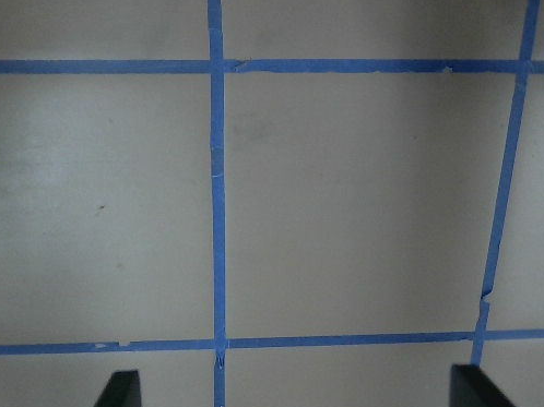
Query: The spot at (192,388): more than 62 cm from the lens or not?
Result: no
Query: I want to know how far the spot at (518,323) is from the spot at (495,225). Use cm. Leave out the unit.
Result: 10.5
Query: How far away does the spot at (518,323) sit from the point where this was shot? Use cm. Leave out the unit.
Result: 47.5
Query: Compare the depth of the spot at (495,225) and the spot at (190,20). Which is farther?
Result: spot at (495,225)
Query: Could you check if the spot at (527,175) is closer to the camera than 30 cm?
Result: no
Query: I need the actual distance from the spot at (192,388) to the spot at (527,175), not the on-screen one. Use cm. Leave out the unit.
Result: 34.5
Query: What's the depth to the spot at (504,232)? Use cm. Leave out the unit.
Result: 44.3
Query: Estimate depth: the spot at (481,153). Use cm. Leave out the unit.
Result: 41.7
